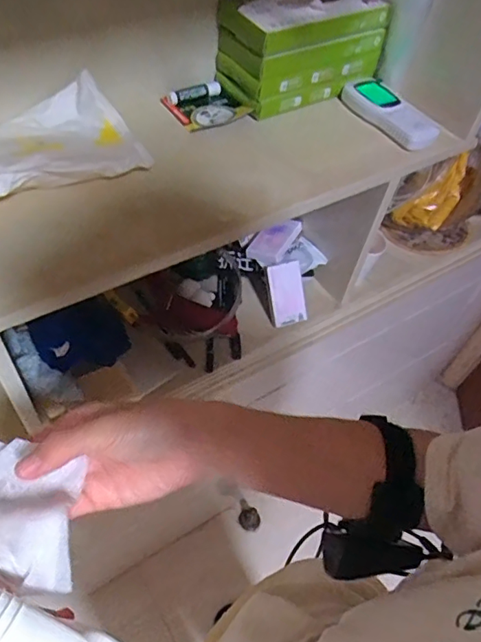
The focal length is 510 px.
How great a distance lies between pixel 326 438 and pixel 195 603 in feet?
3.601

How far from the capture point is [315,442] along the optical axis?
0.344m

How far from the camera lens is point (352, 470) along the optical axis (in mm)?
341

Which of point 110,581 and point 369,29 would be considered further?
point 110,581

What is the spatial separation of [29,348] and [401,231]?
0.666m

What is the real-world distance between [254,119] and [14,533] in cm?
53.8

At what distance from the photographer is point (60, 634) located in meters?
0.242

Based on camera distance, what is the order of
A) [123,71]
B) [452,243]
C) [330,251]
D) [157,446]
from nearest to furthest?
1. [157,446]
2. [123,71]
3. [330,251]
4. [452,243]

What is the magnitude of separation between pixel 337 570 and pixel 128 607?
1045 mm

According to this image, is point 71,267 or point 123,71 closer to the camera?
point 71,267

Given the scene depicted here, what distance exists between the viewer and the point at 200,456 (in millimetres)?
320

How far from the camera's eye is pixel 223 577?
125.3 centimetres

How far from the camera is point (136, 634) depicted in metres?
1.194

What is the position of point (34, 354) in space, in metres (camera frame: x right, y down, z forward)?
(-0.225, 0.037, 0.546)

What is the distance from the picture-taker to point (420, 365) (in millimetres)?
1620

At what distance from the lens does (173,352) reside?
2.299 ft

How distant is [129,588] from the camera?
1224 millimetres

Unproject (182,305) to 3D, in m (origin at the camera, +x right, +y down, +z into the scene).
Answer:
(-0.082, -0.022, 0.711)

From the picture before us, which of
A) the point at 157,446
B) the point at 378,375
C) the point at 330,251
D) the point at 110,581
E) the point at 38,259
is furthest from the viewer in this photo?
the point at 378,375

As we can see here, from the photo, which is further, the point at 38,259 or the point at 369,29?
the point at 369,29

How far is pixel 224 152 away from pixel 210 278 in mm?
235

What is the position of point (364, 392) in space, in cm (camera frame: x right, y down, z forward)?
(40.6, 23.6, 166.9)

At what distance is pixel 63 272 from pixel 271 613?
355 mm
